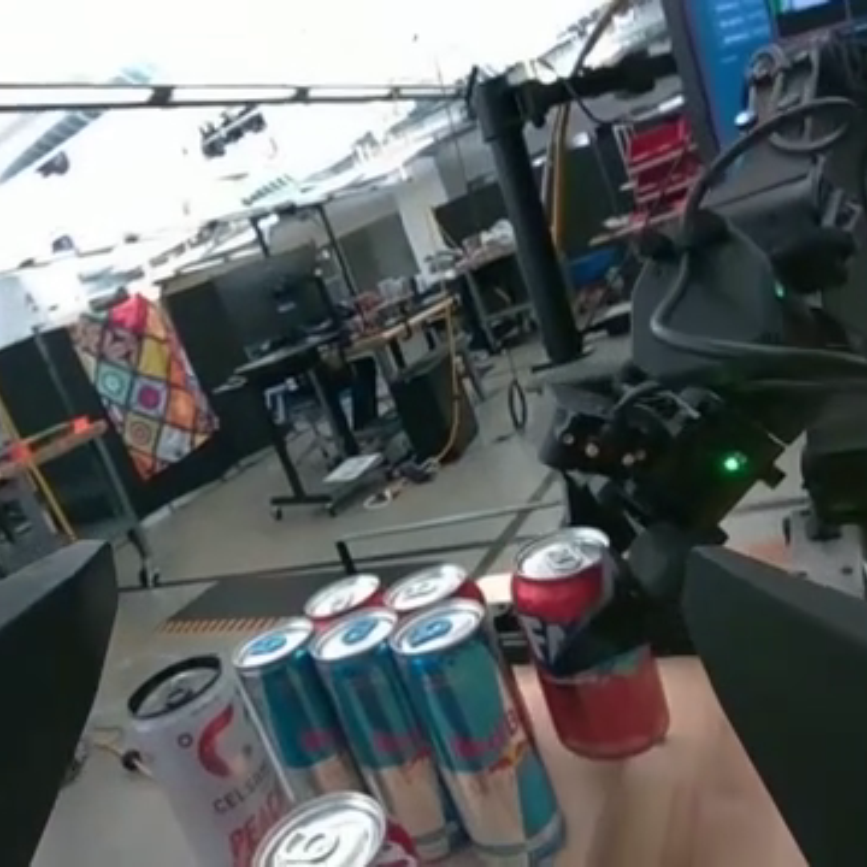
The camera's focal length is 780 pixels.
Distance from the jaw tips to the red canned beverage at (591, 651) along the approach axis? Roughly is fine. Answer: 25 centimetres
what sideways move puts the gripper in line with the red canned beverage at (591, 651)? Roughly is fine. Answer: 12 centimetres right
